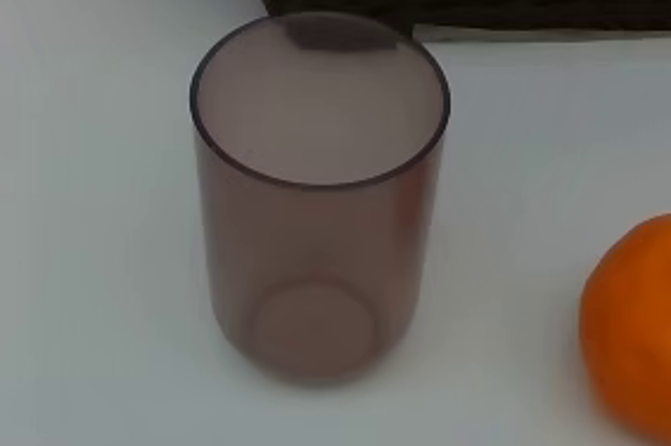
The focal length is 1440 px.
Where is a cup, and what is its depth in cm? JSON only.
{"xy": [316, 198], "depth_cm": 36.8}
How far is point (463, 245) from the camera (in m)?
0.48
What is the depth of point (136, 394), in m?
0.44
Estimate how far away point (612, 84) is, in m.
0.53
